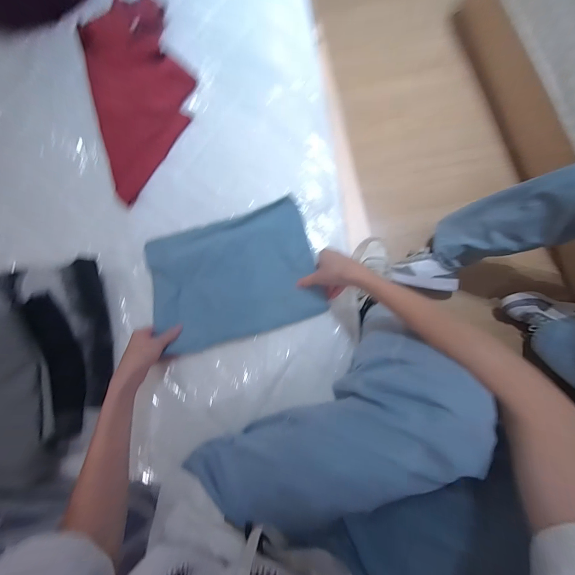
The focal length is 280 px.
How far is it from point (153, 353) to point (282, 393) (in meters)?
0.24

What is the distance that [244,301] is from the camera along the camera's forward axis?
1.758ft

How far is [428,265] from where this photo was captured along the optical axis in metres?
0.93

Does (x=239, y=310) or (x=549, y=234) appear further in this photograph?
(x=549, y=234)

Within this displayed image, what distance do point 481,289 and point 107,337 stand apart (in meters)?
1.19

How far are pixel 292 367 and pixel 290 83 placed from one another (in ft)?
2.01

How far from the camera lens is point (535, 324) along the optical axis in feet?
2.87

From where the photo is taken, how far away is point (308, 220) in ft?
1.82

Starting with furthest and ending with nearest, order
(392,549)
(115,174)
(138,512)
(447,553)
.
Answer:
(115,174)
(138,512)
(392,549)
(447,553)

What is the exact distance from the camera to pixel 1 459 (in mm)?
439

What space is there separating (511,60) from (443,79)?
235 millimetres

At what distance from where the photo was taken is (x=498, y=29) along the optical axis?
0.92 meters

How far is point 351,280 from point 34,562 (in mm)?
463

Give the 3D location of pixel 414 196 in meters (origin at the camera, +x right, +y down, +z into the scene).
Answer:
(0.575, -0.413, 1.289)

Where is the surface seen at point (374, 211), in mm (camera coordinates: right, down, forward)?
(423, -374, 1383)

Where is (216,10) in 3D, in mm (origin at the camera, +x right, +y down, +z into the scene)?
(-165, -642, 645)

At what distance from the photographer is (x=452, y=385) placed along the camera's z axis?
0.27m

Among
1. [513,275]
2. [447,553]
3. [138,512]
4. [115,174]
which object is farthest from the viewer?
[513,275]

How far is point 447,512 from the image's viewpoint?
12.07 inches

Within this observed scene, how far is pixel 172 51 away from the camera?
64.1cm

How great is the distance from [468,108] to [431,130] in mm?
135

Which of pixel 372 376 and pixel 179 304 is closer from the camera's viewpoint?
pixel 372 376

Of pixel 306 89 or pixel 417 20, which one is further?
pixel 417 20
